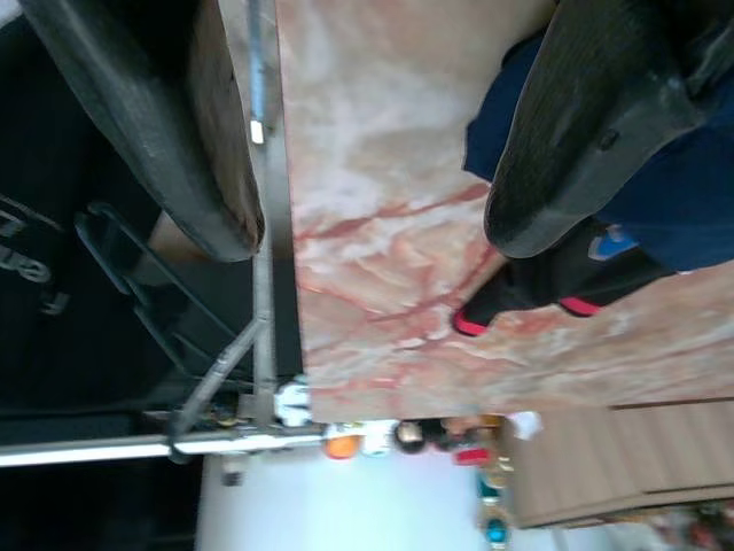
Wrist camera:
Is the spot at (454,304) or is the spot at (435,59) the farther one from the camera?
The spot at (454,304)
How far is the spot at (368,86) from me, looking through this camera? Report lengths in mm.
204 mm
How far is the spot at (327,52) from the spot at (454,304)? Report lengths in mm.
245 mm
Find the depth of the spot at (330,195). Report lengths in mm.
261 mm
Now determine: the spot at (712,517) or the spot at (327,52), which is farther from the camera?
The spot at (712,517)
I want to know how far the spot at (599,506) is from the camera. Report lengths in mm.
896 mm
Let me check the distance from the spot at (599,506) to the spot at (368,86). Report lengths in mm.
989 mm
